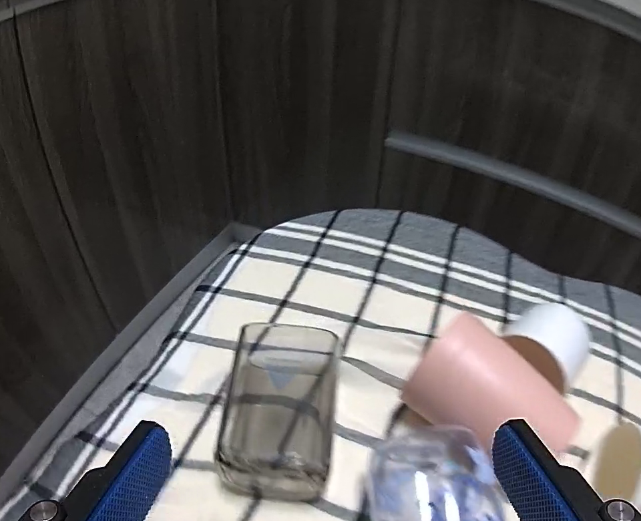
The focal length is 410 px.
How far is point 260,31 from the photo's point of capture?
0.723 m

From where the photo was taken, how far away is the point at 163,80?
685 millimetres

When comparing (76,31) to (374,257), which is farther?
(76,31)

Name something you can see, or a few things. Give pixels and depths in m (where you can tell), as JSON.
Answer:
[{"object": "pink cup", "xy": [486, 385], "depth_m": 0.210}, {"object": "square smoked glass", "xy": [277, 412]}, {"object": "white cup", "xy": [556, 335], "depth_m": 0.237}]

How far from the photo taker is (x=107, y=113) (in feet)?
1.955

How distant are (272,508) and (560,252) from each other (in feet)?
2.384

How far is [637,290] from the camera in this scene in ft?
2.153

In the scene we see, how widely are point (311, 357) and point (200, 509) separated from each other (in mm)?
116

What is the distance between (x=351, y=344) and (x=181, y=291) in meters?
0.759

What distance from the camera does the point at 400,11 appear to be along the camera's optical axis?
0.596 metres

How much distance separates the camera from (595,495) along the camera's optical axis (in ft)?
0.206

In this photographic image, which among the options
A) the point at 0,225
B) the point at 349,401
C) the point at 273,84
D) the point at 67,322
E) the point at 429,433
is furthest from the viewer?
the point at 273,84

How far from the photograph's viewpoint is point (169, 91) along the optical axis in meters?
0.712

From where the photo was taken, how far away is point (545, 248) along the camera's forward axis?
724 millimetres

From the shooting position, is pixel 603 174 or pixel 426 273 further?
pixel 603 174

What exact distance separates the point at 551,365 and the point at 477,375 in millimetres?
59

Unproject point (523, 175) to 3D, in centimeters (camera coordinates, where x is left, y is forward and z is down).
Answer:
(-36.1, 66.9, -16.2)

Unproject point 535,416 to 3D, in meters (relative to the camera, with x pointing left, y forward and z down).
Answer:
(-0.122, 0.198, 0.085)
